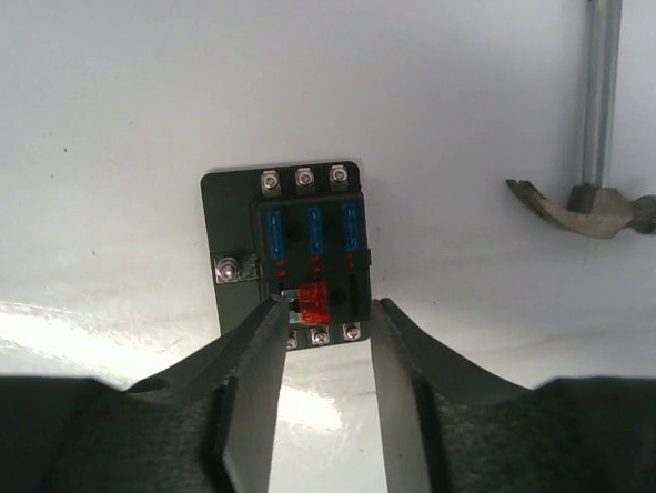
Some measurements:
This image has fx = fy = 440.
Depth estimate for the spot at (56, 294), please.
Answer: 194 millimeters, roughly.
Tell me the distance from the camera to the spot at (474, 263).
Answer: Somewhere near 216 millimeters.
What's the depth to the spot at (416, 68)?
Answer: 199 millimeters or so.
